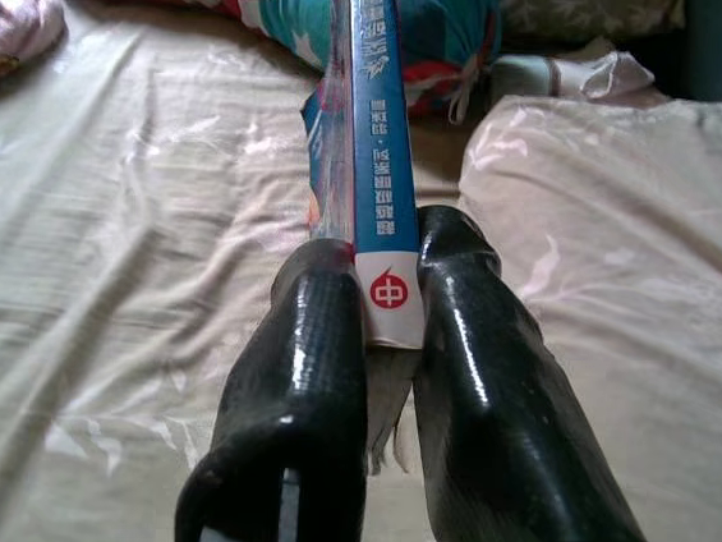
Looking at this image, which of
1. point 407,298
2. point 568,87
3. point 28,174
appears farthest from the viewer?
point 568,87

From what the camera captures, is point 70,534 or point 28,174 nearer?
point 70,534

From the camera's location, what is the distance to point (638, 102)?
0.705m

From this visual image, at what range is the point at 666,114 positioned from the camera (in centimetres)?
53.9

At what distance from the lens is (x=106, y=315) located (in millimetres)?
475

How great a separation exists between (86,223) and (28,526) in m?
0.311

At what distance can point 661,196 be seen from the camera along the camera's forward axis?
0.443 meters

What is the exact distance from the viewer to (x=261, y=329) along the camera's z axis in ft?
0.224

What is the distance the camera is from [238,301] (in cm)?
50.0

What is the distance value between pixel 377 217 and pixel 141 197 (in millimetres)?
564

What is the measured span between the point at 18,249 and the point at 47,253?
31 mm

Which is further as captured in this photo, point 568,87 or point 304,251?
point 568,87

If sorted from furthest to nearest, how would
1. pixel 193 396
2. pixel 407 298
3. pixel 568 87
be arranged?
pixel 568 87
pixel 193 396
pixel 407 298

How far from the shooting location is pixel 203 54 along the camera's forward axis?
2.617 ft

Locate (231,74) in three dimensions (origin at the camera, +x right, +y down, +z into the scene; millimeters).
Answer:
(-196, -295, 765)

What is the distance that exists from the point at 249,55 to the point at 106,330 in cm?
52.0

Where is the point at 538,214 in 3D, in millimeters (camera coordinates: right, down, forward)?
(157, -50, 455)

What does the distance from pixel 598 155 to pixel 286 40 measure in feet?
1.618

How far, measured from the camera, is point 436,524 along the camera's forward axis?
7.2 cm

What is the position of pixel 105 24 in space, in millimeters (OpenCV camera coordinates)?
(-432, -415, 851)

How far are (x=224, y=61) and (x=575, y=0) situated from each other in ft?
1.820

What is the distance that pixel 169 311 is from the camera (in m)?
0.484

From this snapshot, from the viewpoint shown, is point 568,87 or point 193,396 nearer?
point 193,396
